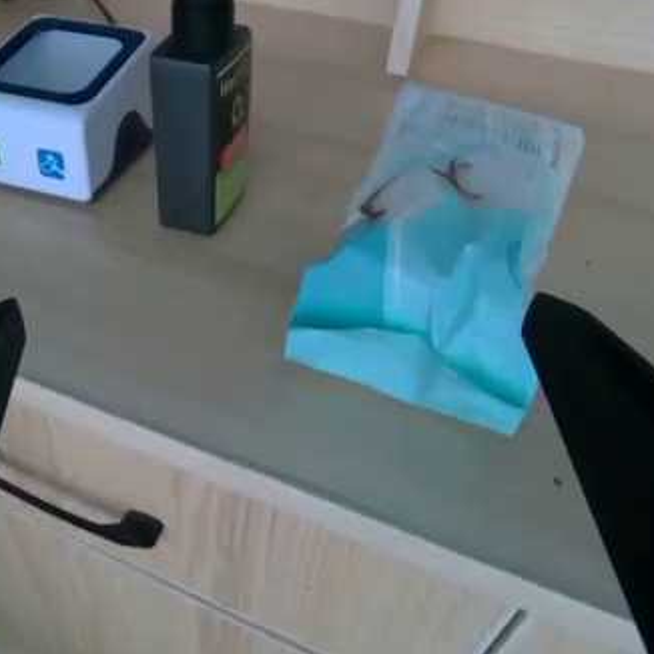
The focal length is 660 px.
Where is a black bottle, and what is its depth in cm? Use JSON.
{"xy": [203, 53], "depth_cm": 30.4}
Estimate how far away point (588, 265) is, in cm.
34.2
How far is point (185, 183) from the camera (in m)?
0.344
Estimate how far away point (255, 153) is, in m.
0.416
